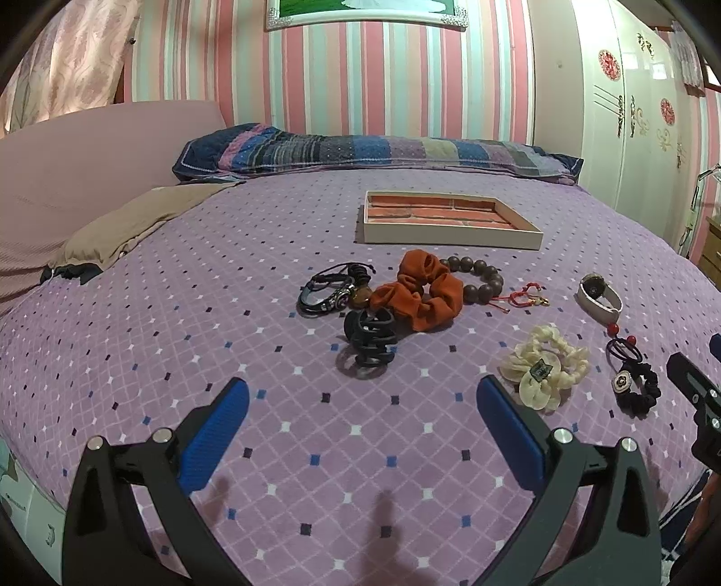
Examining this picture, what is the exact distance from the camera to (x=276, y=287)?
33.4 cm

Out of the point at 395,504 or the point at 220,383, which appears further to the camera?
the point at 220,383

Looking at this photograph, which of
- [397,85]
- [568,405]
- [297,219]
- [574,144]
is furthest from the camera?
[397,85]

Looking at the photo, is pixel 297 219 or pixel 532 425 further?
pixel 297 219

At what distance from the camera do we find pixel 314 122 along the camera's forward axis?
1.592 metres

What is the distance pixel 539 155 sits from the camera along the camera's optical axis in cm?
128.8

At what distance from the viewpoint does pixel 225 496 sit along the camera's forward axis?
0.445 feet

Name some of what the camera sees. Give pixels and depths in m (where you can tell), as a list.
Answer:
- shallow white tray (451, 237): 0.434 m
- pink headboard (90, 149)
- tan cloth (131, 221): 0.596 m
- patchwork pillow (374, 151): 1.138 m
- orange scrunchie (424, 293)
- red string charm (525, 299)

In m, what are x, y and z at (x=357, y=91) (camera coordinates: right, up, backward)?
(-0.025, 1.341, -1.469)

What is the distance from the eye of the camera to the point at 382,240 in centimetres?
44.6

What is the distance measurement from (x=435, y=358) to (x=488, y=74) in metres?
2.084

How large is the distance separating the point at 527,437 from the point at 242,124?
1991 mm

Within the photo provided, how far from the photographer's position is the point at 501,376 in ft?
0.694

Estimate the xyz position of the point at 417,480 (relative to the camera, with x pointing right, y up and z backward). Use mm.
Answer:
(37, -122, -152)

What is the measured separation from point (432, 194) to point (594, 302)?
458mm

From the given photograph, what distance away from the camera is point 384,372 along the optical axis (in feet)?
0.735

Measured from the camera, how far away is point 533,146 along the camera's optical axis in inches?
58.26

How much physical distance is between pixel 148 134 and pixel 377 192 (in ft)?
4.009
